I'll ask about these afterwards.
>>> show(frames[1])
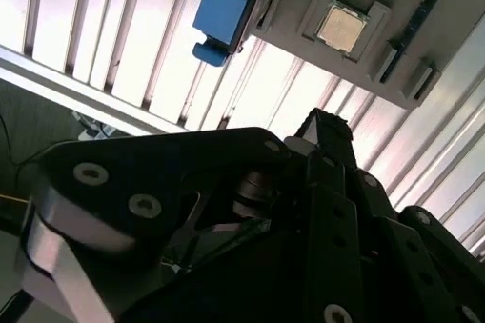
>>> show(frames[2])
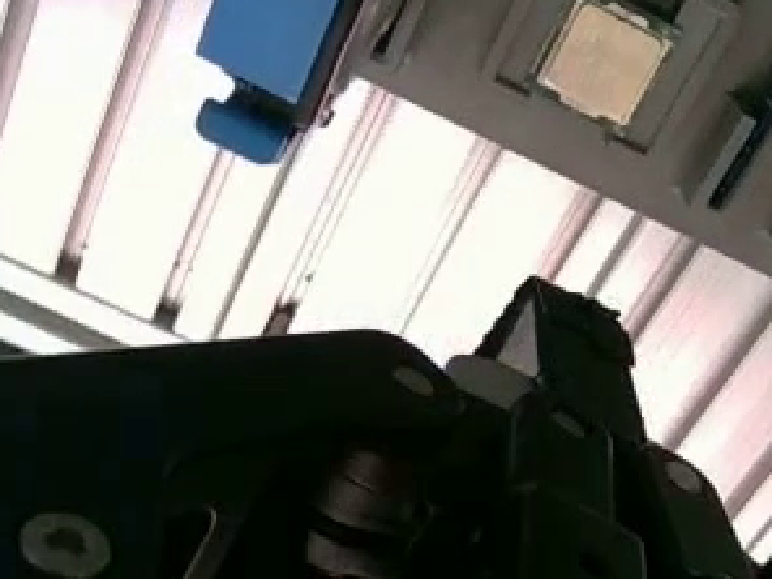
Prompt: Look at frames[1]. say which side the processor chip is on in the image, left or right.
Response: Right

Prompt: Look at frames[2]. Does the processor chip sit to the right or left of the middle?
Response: Right

